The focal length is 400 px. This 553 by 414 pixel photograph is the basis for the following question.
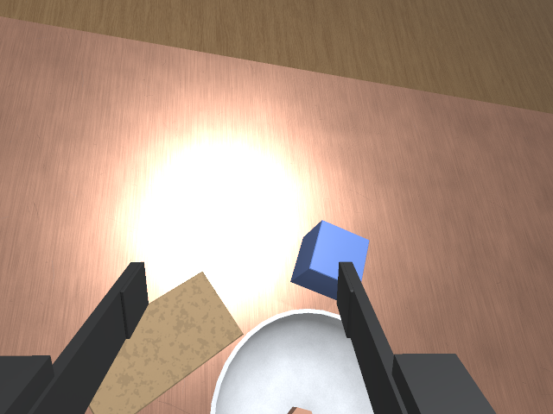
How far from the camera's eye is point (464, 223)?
42.1 cm

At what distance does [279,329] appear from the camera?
29.4 cm

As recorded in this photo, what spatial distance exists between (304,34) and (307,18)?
0.10 meters

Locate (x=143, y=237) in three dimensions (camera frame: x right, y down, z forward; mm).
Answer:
(-104, 24, 312)

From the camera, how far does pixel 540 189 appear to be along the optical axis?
0.48m

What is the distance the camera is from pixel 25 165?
1.006 feet

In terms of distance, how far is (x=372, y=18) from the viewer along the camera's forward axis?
6.123ft

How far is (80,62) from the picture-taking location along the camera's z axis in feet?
1.17

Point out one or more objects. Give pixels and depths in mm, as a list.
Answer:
- box (167,347): 259 mm
- block (326,257): 305 mm

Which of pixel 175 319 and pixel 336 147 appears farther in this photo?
pixel 336 147

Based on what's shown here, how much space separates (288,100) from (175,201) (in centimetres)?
16.5

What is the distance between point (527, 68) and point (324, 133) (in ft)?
7.27

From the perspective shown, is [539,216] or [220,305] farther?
[539,216]

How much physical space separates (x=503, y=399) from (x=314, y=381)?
0.596 feet

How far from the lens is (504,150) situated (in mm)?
490

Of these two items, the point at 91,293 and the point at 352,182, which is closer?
the point at 91,293

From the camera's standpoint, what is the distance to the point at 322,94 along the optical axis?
0.43 meters

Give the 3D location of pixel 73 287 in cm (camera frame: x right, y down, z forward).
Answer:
(-14.4, 5.7, 28.3)
